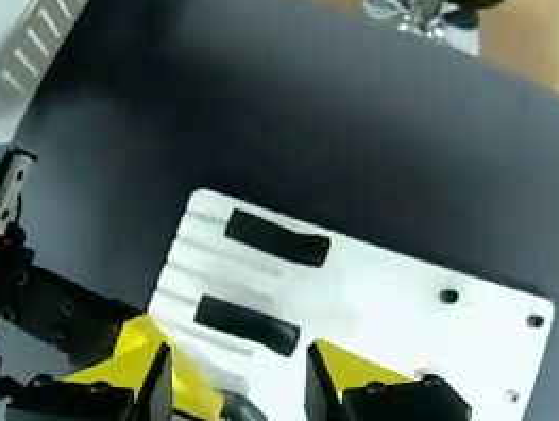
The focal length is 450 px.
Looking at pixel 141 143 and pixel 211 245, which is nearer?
pixel 211 245

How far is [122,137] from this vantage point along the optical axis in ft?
1.104

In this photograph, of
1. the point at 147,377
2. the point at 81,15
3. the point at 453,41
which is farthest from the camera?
the point at 453,41

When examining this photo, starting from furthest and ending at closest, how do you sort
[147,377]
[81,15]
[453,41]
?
[453,41]
[81,15]
[147,377]

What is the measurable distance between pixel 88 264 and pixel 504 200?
1.077 ft

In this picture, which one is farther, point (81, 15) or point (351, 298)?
point (81, 15)

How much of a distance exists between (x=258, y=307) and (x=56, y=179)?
0.617 ft

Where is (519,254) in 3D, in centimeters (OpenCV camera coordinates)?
(19.2, 3.7, 32.2)

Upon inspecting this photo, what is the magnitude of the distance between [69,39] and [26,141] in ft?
0.335

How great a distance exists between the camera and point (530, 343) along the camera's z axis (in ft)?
0.990

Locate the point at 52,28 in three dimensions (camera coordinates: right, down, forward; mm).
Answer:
(-194, -155, 328)

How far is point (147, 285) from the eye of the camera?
31.5 cm

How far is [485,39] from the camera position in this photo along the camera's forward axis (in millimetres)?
1184

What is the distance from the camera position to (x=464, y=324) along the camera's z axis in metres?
0.305

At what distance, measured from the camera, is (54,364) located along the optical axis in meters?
0.299

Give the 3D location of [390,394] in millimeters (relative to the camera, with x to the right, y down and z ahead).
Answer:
(24, 39, 88)

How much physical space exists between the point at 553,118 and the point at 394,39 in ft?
0.536

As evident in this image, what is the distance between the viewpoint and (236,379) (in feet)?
0.973

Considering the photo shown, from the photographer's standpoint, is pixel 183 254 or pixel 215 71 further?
pixel 215 71

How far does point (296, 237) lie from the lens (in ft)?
0.963

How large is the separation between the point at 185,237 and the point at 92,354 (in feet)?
0.624

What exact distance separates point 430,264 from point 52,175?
0.300 m

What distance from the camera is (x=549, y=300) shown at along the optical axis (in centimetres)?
31.4
